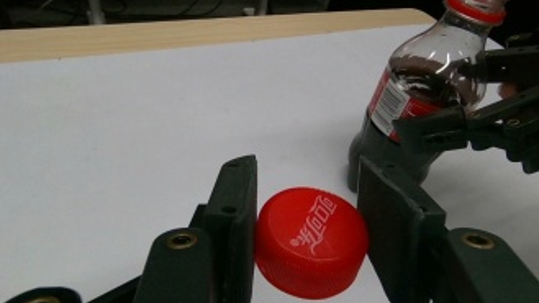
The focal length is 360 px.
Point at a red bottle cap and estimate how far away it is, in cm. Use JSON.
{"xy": [312, 241], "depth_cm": 9.0}
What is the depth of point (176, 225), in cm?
23.6
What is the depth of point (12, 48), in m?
0.337
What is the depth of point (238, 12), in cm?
179.9
